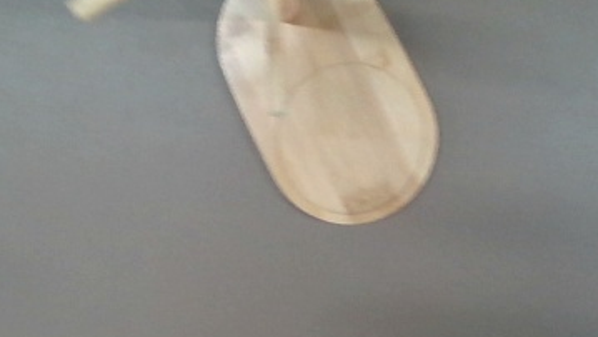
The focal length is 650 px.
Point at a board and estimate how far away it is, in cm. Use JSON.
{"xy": [335, 105], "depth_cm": 51.5}
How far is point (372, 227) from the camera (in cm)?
54.4
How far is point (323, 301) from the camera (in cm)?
55.8
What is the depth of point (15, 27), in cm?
51.8
